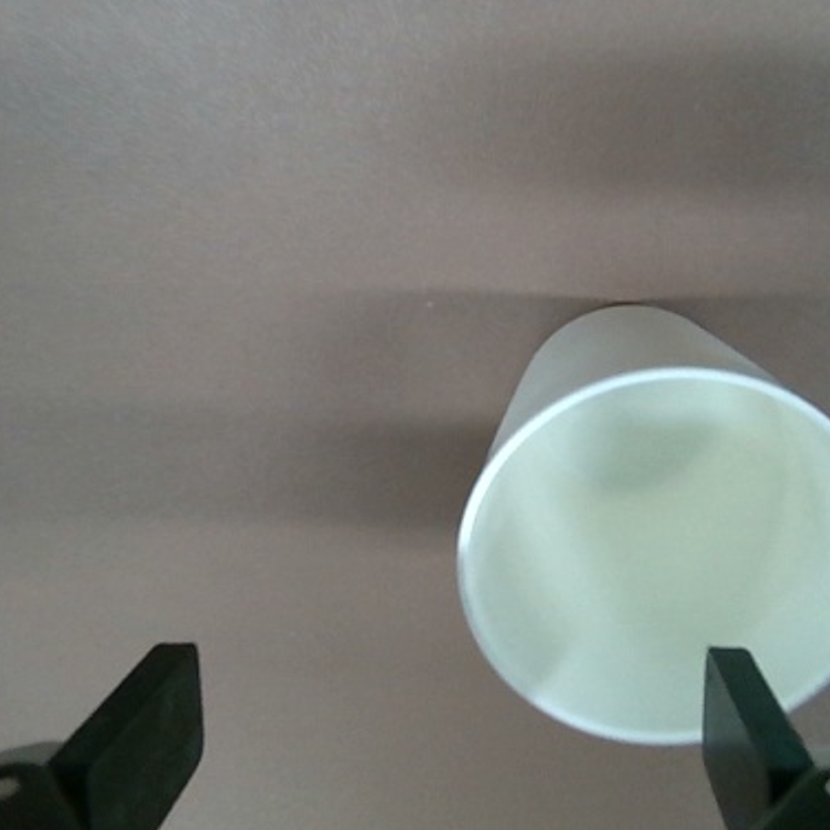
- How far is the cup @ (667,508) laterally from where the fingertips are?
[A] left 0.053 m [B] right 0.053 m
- B
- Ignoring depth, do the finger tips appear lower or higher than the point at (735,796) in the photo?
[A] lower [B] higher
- B
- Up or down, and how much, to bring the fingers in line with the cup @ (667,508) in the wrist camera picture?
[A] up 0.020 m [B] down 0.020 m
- A
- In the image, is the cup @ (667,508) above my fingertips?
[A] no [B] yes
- B
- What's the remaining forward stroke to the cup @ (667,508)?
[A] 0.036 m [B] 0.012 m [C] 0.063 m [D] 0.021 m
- C
